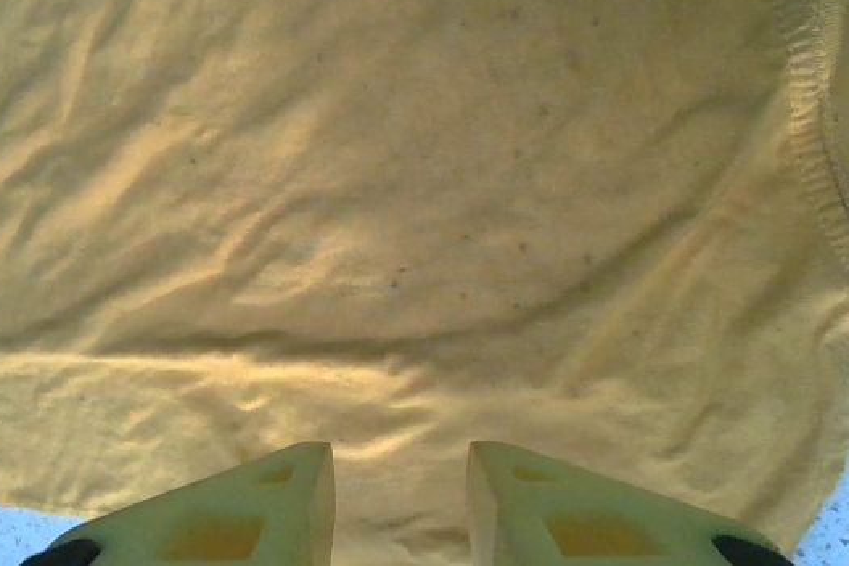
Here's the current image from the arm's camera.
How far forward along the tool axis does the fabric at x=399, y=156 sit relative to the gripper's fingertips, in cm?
About 13.5 cm.
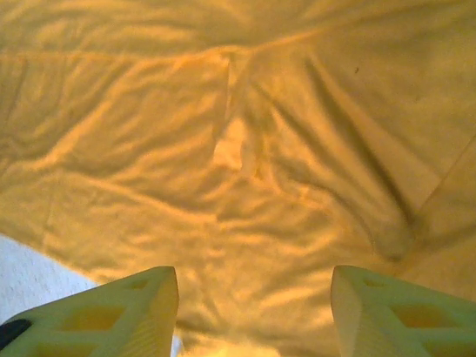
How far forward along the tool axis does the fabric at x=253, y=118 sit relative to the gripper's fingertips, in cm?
About 18.3 cm.
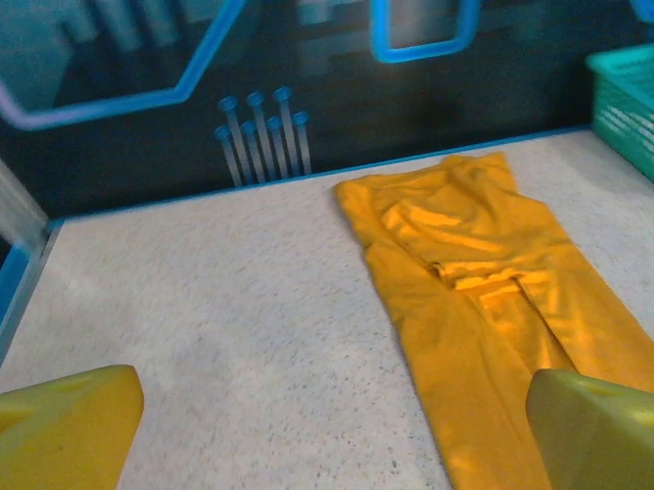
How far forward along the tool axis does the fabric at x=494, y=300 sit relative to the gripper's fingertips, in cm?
About 28.6 cm.
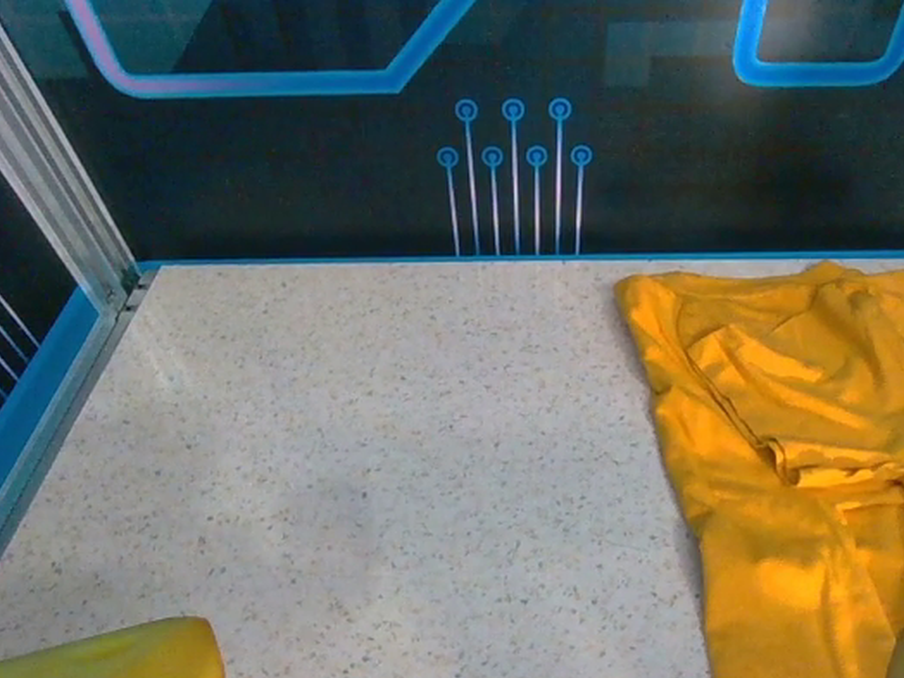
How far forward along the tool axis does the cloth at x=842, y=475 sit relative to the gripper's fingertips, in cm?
About 30.2 cm.
